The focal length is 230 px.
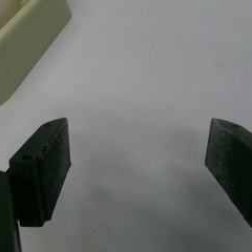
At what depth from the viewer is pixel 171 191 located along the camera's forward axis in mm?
115

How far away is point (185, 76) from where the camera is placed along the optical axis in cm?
15.3

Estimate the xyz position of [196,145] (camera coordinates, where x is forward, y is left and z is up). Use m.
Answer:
(0.127, -0.039, -0.011)

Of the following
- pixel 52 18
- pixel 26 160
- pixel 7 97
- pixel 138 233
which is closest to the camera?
pixel 26 160

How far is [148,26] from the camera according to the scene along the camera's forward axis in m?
0.18

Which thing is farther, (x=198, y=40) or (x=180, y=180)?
(x=198, y=40)

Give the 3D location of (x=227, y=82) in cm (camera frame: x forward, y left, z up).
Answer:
(14.9, -6.5, 2.8)

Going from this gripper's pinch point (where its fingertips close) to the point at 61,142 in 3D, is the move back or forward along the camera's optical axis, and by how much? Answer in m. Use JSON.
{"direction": "back", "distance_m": 0.024}

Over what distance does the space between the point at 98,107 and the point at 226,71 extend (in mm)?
88

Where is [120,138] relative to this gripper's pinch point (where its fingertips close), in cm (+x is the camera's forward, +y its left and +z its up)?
(1.9, 0.9, -0.1)

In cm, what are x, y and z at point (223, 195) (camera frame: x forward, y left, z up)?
(11.3, -4.7, -3.4)

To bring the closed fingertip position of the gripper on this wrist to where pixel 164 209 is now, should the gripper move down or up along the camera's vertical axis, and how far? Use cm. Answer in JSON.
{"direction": "down", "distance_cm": 3.4}

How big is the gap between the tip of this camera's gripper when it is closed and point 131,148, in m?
0.02

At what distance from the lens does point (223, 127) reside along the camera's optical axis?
9.0 cm

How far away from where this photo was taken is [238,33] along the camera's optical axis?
172 mm

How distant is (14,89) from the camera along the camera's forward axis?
15.3cm

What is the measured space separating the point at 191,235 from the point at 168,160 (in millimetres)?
38

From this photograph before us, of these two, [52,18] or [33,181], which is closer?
[33,181]

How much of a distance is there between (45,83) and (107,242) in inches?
4.30

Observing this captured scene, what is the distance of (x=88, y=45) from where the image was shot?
0.575 feet

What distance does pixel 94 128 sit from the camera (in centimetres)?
13.6

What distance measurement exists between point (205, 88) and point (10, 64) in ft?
0.41

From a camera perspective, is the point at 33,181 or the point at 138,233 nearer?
the point at 33,181

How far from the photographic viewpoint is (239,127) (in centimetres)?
8.9

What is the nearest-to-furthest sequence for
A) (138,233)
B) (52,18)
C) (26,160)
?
1. (26,160)
2. (138,233)
3. (52,18)

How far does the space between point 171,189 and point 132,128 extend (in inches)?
1.60

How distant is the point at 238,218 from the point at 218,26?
139 mm
